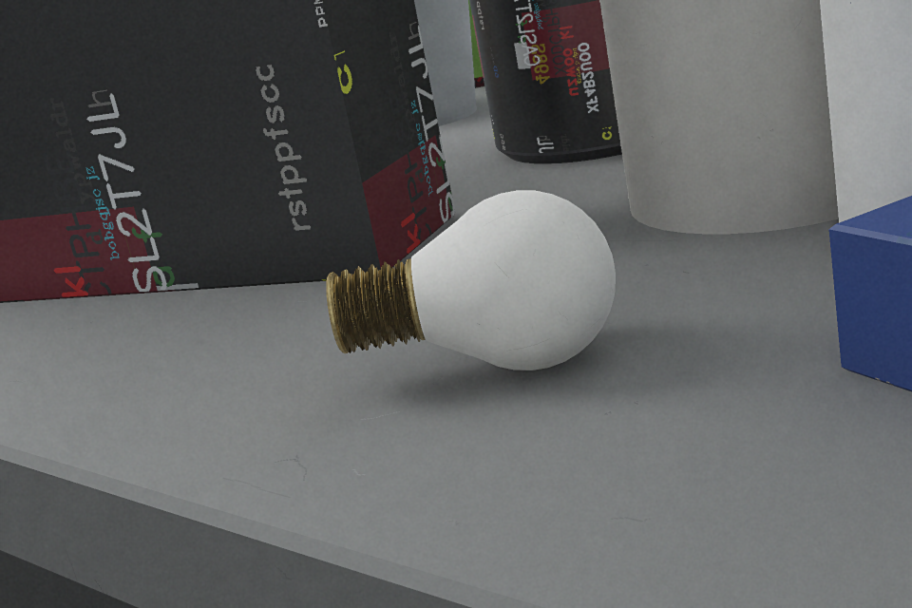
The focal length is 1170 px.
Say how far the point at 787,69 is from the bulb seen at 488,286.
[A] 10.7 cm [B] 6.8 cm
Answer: [A] 10.7 cm
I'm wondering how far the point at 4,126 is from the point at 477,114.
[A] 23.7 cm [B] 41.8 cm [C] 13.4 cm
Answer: [A] 23.7 cm
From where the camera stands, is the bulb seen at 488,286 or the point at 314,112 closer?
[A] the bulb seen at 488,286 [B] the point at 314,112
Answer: [A] the bulb seen at 488,286
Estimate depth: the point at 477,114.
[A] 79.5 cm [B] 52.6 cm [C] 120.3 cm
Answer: [B] 52.6 cm
